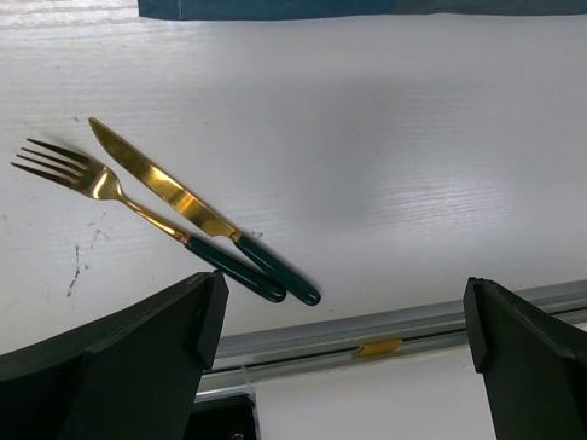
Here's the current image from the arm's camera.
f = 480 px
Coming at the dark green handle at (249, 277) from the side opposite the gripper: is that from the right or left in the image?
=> left
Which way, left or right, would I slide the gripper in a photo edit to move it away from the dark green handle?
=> right
